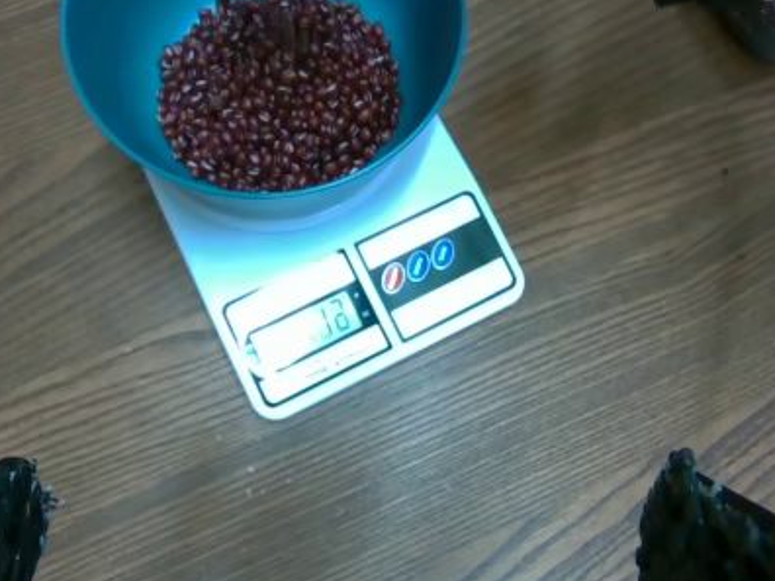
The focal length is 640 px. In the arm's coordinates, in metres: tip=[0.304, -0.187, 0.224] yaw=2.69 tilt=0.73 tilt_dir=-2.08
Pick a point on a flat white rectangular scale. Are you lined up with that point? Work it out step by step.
Flat white rectangular scale: pixel (392, 300)
Where the gripper would land, going straight down: (330, 463)
Gap right in the picture ≈ 0.030 m
Gap up in the picture ≈ 0.079 m
Picture right, in the arm's axes = (cos(yaw), sin(yaw)) = (cos(2.69), sin(2.69)) = (-0.900, 0.436)
Picture up, in the arm's axes = (-sin(yaw), cos(yaw)) = (-0.436, -0.900)
Move = gap right · picture right + gap up · picture up = 0.030 · (-0.900, 0.436) + 0.079 · (-0.436, -0.900) = (-0.061, -0.058) m
Goal = tip + move = (0.304, -0.187) + (-0.061, -0.058) = (0.243, -0.245) m
Distance to move = √((-0.061)² + (-0.058)²) = 0.084 m
Lined up (within 0.02 m)? 0.084 ≥ 0.02, so no
